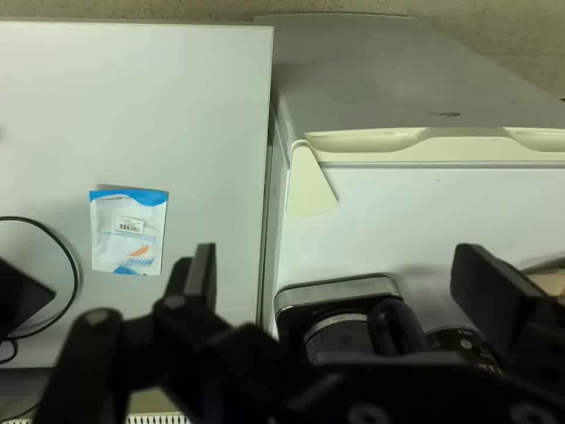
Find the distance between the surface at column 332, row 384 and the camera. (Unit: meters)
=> 0.079 meters.
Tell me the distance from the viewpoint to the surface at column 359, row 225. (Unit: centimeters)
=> 65.3 centimeters.
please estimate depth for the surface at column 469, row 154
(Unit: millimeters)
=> 598 millimeters.
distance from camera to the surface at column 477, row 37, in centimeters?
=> 138.0 centimeters.
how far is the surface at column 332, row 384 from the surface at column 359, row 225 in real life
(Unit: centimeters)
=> 58.3 centimeters.
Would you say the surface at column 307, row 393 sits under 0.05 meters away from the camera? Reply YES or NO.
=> NO.
